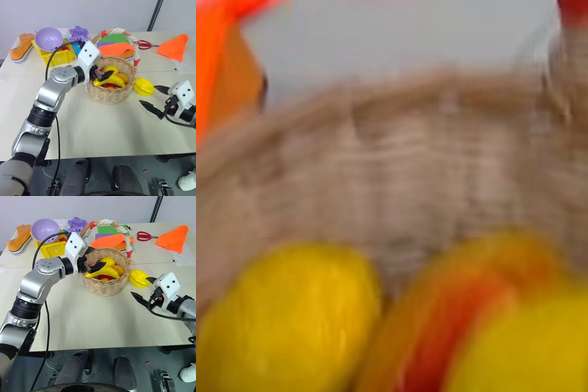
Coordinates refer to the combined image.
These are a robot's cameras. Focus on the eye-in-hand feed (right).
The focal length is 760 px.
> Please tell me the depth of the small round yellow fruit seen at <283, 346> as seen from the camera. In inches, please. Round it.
9 inches.
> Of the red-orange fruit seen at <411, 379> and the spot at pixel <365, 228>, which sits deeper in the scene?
The spot at pixel <365, 228>.
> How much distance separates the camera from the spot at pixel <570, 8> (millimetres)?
199 millimetres.
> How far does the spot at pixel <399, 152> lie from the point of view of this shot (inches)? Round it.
10 inches.
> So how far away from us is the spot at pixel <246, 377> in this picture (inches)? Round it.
9 inches.
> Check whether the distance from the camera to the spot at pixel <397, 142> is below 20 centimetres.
No.
